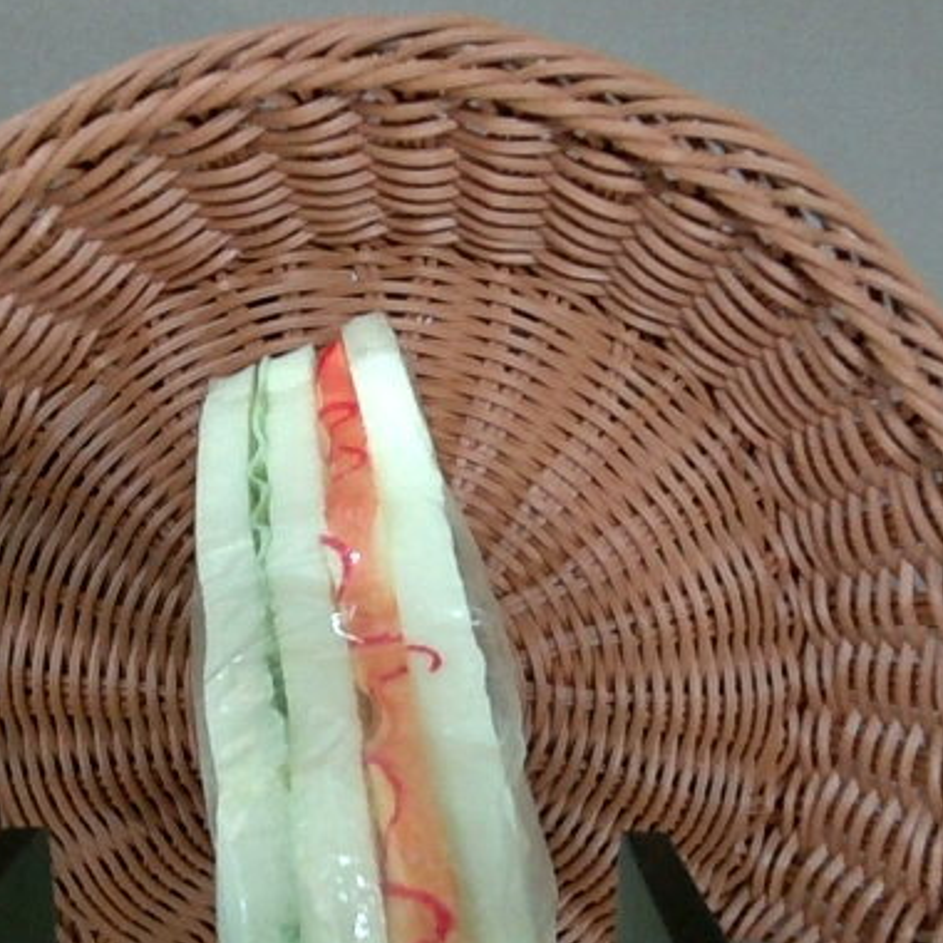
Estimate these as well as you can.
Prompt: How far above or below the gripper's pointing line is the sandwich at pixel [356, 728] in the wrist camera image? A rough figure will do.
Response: Jog 1 in up.

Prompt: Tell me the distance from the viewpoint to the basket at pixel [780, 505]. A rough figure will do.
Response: The basket at pixel [780, 505] sits about 10 in away.

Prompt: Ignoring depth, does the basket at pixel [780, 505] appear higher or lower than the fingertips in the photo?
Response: In the photo, the basket at pixel [780, 505] appears higher than the fingertips.

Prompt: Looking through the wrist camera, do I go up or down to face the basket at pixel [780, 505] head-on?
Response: Head up to aim at the basket at pixel [780, 505].

